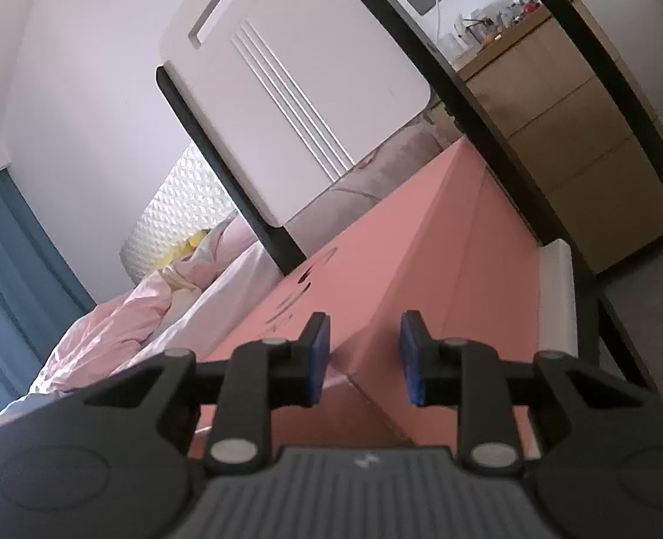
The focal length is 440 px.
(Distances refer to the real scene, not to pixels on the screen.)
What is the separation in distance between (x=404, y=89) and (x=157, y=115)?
1.651 m

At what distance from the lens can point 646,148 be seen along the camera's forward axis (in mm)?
304

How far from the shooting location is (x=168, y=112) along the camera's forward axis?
171.3 centimetres

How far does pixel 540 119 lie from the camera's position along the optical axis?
0.755 meters

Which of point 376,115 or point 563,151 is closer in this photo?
point 376,115

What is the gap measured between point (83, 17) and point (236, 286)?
6.626ft

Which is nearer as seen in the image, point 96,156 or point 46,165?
point 96,156

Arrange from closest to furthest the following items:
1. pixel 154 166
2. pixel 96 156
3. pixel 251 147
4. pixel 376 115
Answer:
pixel 376 115
pixel 251 147
pixel 154 166
pixel 96 156

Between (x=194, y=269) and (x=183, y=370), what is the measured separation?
1.161m

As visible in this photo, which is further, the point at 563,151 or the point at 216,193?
the point at 216,193

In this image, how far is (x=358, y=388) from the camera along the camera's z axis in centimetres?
13.7

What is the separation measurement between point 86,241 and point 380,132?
269.2 cm

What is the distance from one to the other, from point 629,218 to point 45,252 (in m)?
3.434

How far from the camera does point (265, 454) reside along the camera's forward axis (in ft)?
0.203

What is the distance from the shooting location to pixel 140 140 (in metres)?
1.879

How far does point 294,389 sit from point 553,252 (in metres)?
0.358

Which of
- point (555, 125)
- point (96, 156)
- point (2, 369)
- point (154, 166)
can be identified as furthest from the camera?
point (2, 369)

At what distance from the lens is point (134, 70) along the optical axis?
169.9 centimetres

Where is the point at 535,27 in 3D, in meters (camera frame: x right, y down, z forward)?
(0.375, -0.442, 0.668)

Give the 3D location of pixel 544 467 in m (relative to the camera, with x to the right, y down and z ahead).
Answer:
(0.029, 0.029, 0.053)

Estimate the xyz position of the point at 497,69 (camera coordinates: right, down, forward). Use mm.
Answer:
(314, -378, 740)

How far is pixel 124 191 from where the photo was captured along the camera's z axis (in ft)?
6.922

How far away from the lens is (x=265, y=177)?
0.557 m
